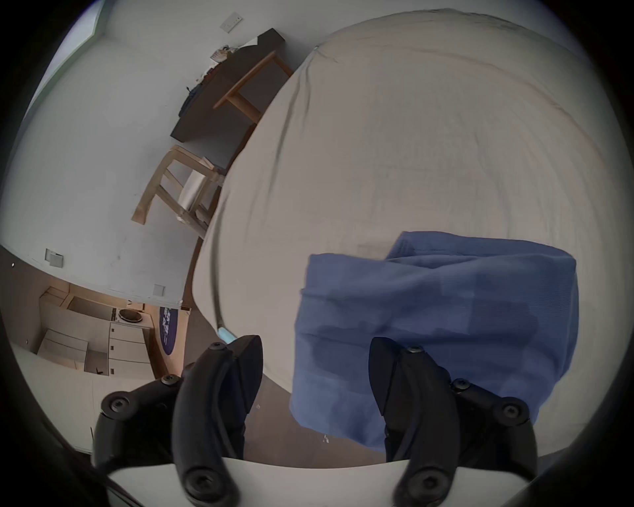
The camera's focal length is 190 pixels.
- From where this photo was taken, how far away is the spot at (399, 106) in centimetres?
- 20.0 cm
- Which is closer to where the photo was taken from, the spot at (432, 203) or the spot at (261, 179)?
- the spot at (432, 203)
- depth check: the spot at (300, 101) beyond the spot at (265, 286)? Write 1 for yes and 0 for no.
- 1
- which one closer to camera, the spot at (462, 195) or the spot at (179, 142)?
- the spot at (462, 195)
